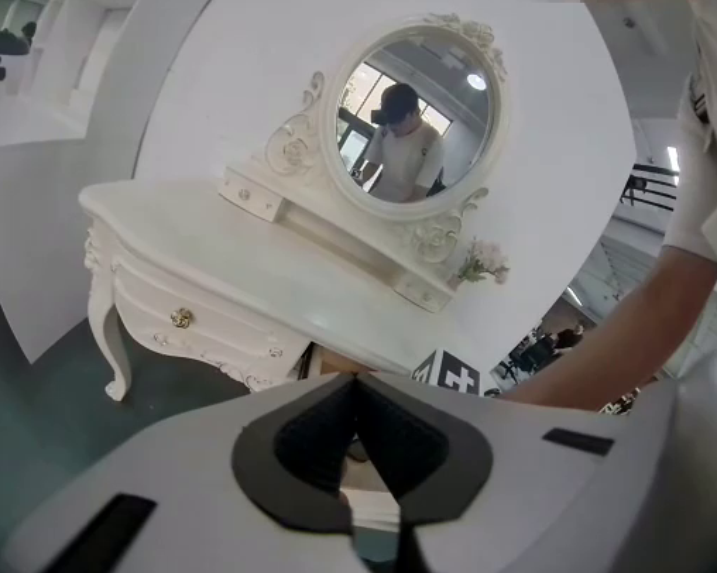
Input: Estimate how far from the lens the dressing table @ x=233, y=260 is.
Output: The depth of the dressing table @ x=233, y=260 is 32.7 centimetres.
Input: The small flower spray @ x=483, y=263 and the point at x=222, y=381: which one is nearer to the camera?
Output: Checking the small flower spray @ x=483, y=263 against the point at x=222, y=381, the one with less depth is the point at x=222, y=381.
Input: Is the point at x=232, y=117 less than 99 centimetres away from where the picture was taken?
Output: Yes
Input: How far into the scene is the point at x=229, y=393, counting from the camera?
Output: The distance from the camera to the point at x=229, y=393 is 35.7 centimetres.
Input: How far into the scene is the point at x=266, y=133, counting from the camera?
Output: The scene depth at the point at x=266, y=133 is 49.3 centimetres.
Input: Please report the distance between the lens and the point at x=404, y=188.
Output: The distance between the camera and the point at x=404, y=188 comes out to 60.5 centimetres.
